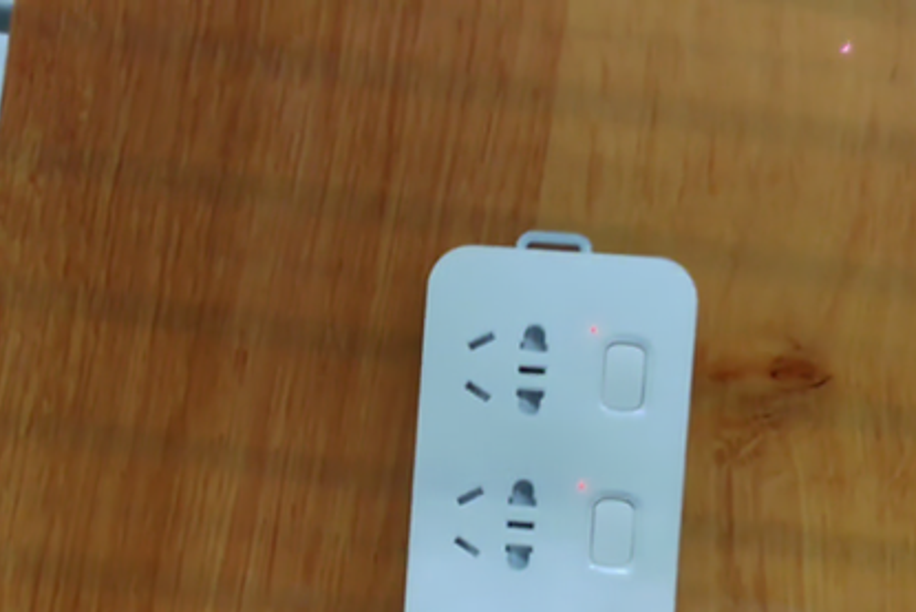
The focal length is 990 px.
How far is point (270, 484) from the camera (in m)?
0.30
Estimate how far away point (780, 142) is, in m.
0.30
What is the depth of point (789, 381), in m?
0.30
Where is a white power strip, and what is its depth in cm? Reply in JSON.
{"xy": [559, 328], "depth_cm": 27.0}
